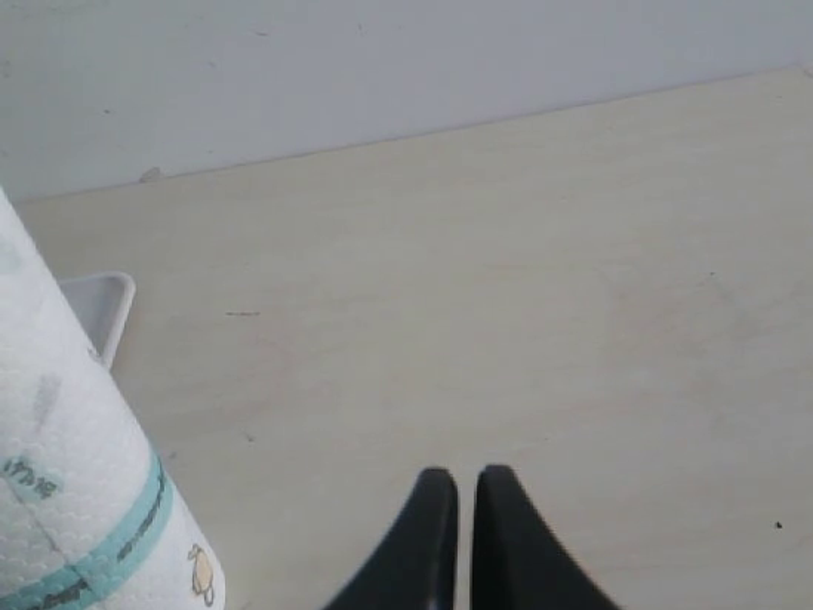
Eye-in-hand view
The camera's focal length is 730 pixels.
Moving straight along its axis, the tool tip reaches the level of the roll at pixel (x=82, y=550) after 9.1 cm.
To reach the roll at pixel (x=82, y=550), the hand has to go left.
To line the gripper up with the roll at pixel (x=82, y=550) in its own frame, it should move 12.0 cm left and 7.5 cm down.
